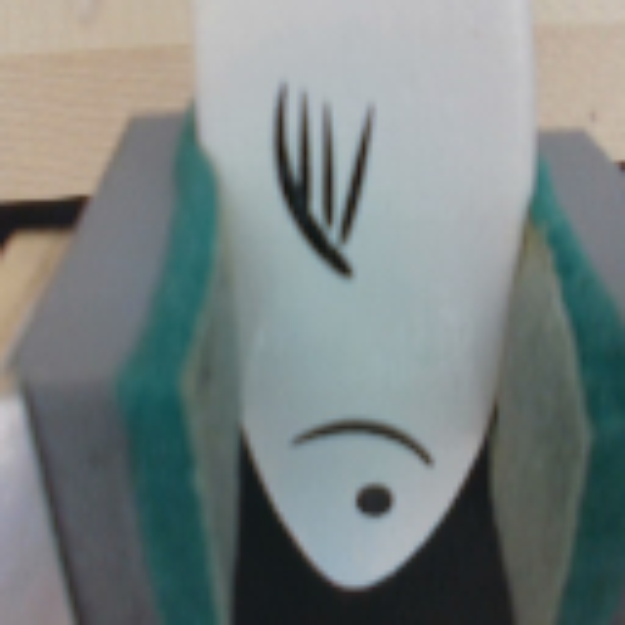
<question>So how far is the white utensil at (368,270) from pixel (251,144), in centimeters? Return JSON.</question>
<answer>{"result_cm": 1.7}</answer>
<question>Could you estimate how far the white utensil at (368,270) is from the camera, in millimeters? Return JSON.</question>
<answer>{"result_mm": 67}</answer>
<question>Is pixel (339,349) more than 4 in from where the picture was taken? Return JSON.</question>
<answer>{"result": false}</answer>
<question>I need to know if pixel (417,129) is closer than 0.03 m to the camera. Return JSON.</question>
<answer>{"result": false}</answer>
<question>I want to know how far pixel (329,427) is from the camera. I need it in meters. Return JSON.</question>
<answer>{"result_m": 0.073}</answer>
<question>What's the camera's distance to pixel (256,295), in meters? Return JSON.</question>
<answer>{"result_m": 0.069}</answer>
